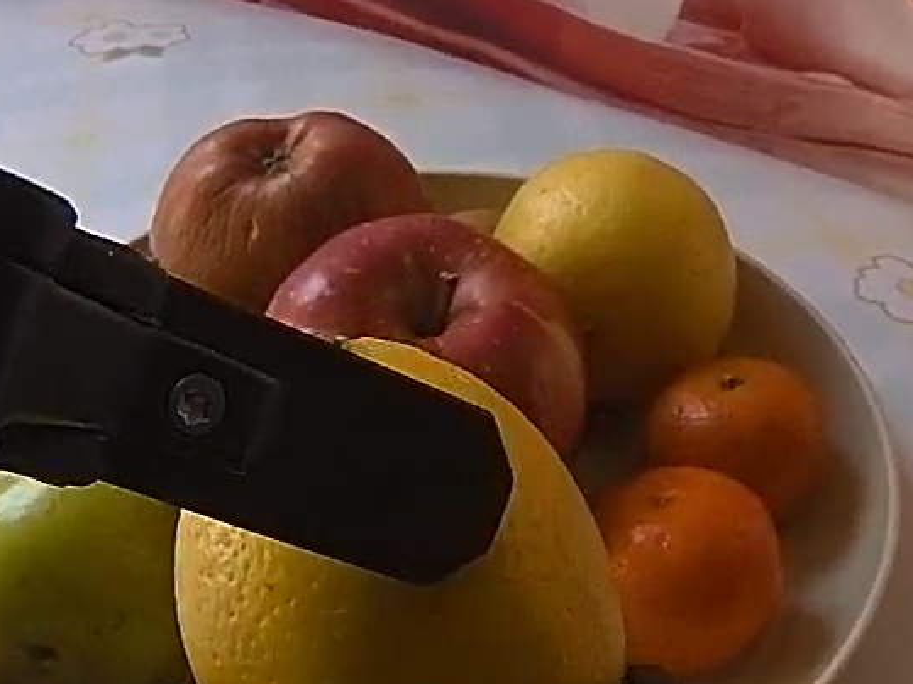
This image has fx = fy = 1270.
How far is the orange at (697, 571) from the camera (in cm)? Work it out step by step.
True size ≈ 3.7 cm
Endpoints: (673, 464), (719, 666)
Size in the image = sqrt((719 - 673)^2 + (666 - 464)^2) = 207 px
Distance from the camera = focal length * true size / size in the image = 1270 * 3.7 / 207 = 22.7 cm
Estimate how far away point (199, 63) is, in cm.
44.2
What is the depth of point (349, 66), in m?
0.436
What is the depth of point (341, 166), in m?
0.267
